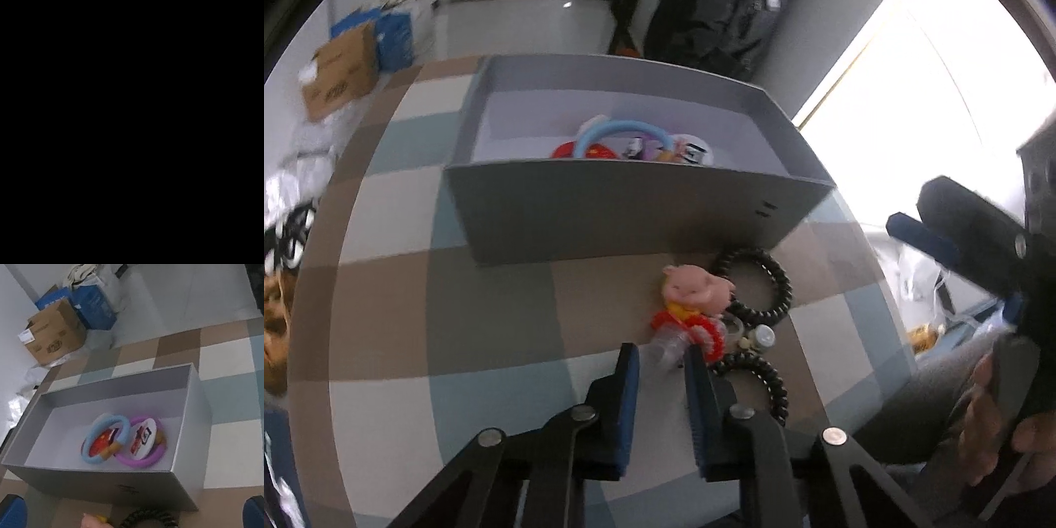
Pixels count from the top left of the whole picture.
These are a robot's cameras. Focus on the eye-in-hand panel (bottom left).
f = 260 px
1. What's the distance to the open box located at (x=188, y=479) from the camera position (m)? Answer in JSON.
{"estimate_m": 0.161}
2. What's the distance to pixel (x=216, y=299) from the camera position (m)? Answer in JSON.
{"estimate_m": 1.259}
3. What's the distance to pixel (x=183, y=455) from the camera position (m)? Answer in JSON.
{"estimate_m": 0.156}
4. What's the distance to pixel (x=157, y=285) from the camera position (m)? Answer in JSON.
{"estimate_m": 1.745}
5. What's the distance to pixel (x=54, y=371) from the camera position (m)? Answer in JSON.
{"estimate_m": 0.463}
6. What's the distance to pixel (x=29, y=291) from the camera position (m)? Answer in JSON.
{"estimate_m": 1.351}
